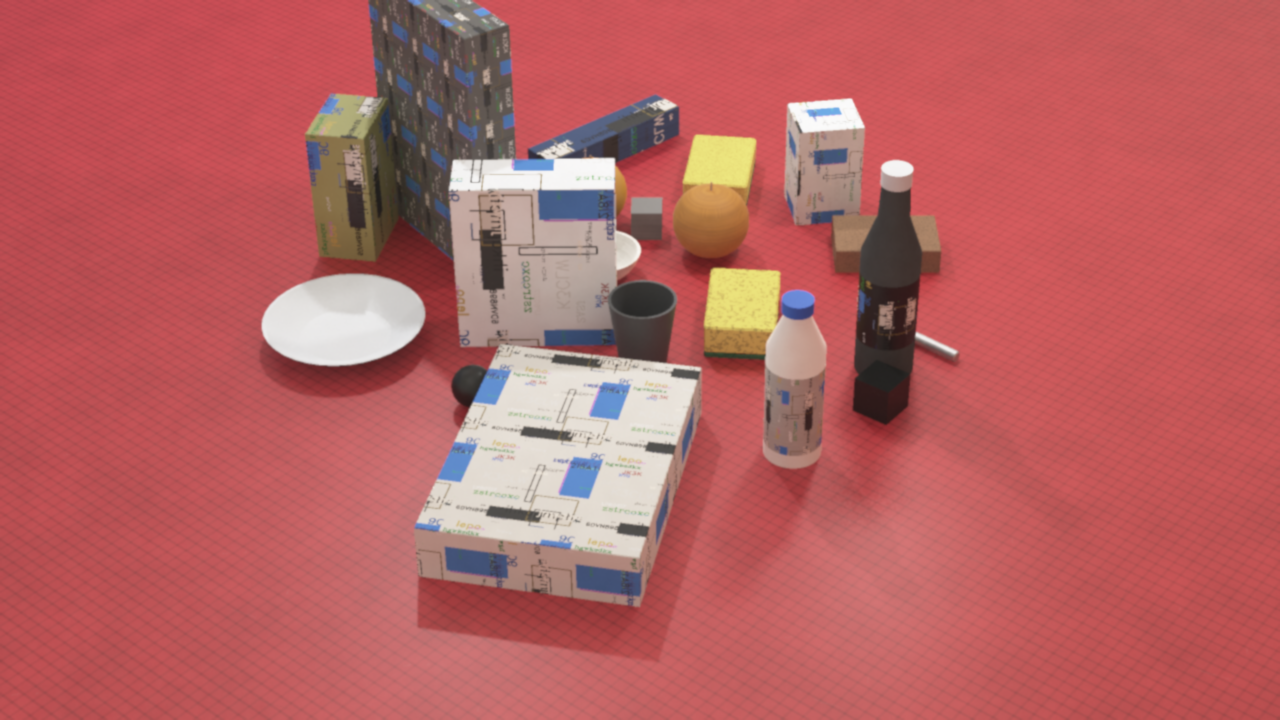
range to the box at (534, 251) - 208 centimetres
the sponge at (721, 163) to the box at (534, 251) dist - 38 centimetres
distance from camera to the point at (302, 291) - 219 centimetres
camera depth of the sponge at (721, 163) - 238 centimetres
range to the bottle at (889, 277) - 201 centimetres
Distance (the bottle at (889, 277), the point at (645, 215)) - 37 centimetres
3D dist the point at (406, 168) to the point at (582, 267) - 31 centimetres
the point at (633, 178) to the point at (302, 291) dist - 44 centimetres
